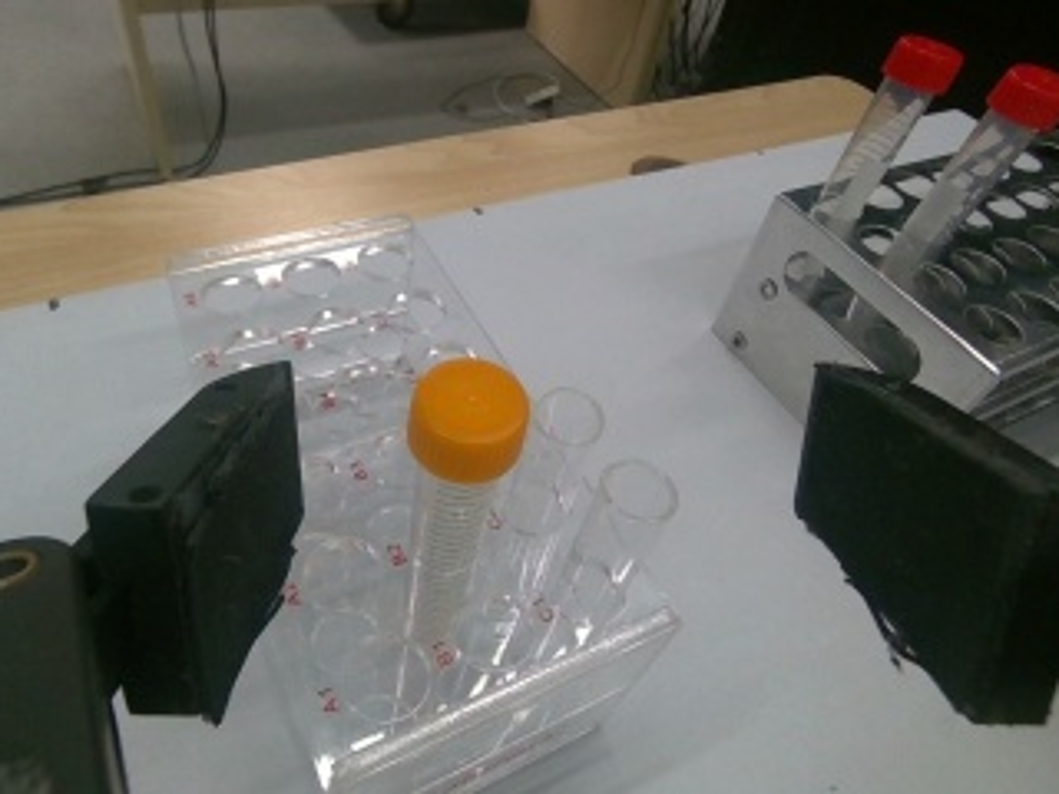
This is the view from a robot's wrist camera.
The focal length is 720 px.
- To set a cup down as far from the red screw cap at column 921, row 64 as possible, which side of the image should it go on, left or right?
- Left
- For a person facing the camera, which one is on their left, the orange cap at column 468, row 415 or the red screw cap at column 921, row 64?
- The red screw cap
